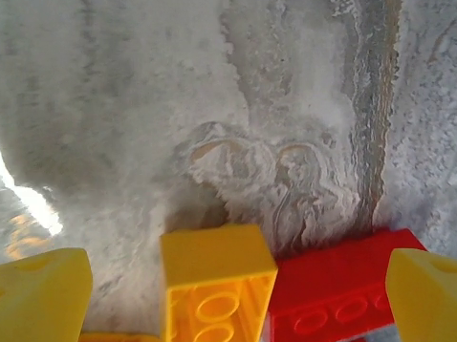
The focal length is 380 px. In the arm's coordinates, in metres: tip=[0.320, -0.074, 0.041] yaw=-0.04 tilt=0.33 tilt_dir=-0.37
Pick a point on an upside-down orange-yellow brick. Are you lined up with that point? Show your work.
Upside-down orange-yellow brick: pixel (213, 291)
Spot straight below the gripper: (209, 195)
Error right in the image ~ -0.004 m
Error up in the image ~ -0.017 m
Image right, in the arm's axes = (cos(yaw), sin(yaw)) = (cos(-0.04), sin(-0.04)) = (0.999, -0.040)
Image up, in the arm's axes = (-sin(yaw), cos(yaw)) = (0.040, 0.999)
Move = error right * image right + error up * image up = -0.004 * (0.999, -0.040) + (-0.017) * (0.040, 0.999) = (-0.005, -0.017) m
Goal = tip + move = (0.320, -0.074) + (-0.005, -0.017) = (0.315, -0.091) m
Length of the move = sqrt((-0.005)**2 + (-0.017)**2) = 0.018 m
Lined up (within 0.02 m)? 0.018 < 0.02, so yes
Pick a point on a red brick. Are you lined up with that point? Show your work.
Red brick: pixel (344, 287)
Spot straight below the gripper: (209, 195)
Error right in the image ~ 0.040 m
Error up in the image ~ -0.034 m
Image right, in the arm's axes = (cos(yaw), sin(yaw)) = (cos(-0.04), sin(-0.04)) = (0.999, -0.040)
Image up, in the arm's axes = (-sin(yaw), cos(yaw)) = (0.040, 0.999)
Move = error right * image right + error up * image up = 0.040 * (0.999, -0.040) + (-0.034) * (0.040, 0.999) = (0.039, -0.036) m
Goal = tip + move = (0.320, -0.074) + (0.039, -0.036) = (0.359, -0.110) m
Length of the move = sqrt(0.039**2 + (-0.036)**2) = 0.053 m
Lined up (within 0.02 m)? 0.053 >= 0.02, so no
